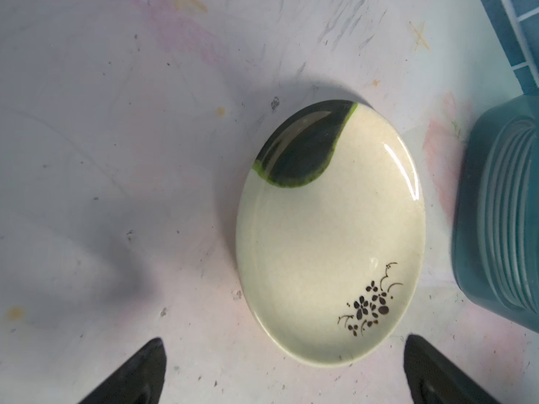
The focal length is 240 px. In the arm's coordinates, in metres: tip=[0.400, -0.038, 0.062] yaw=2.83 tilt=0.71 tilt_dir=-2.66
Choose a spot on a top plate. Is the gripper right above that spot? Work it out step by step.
Top plate: pixel (330, 215)
Where the gripper would land: (246, 304)
Offset right in the picture ≈ 0.063 m
Offset up in the picture ≈ 0.042 m
Picture right, in the arm's axes = (cos(yaw), sin(yaw)) = (cos(2.83), sin(2.83)) = (-0.952, 0.307)
Picture up, in the arm's axes = (-sin(yaw), cos(yaw)) = (-0.307, -0.952)
Move = offset right × picture right + offset up × picture up = 0.063 × (-0.952, 0.307) + 0.042 × (-0.307, -0.952) = (-0.073, -0.021) m
Goal = tip + move = (0.400, -0.038) + (-0.073, -0.021) = (0.327, -0.059) m
Distance to move = √((-0.073)² + (-0.021)²) = 0.076 m
Lined up (within 0.02 m)? 0.076 ≥ 0.02, so no
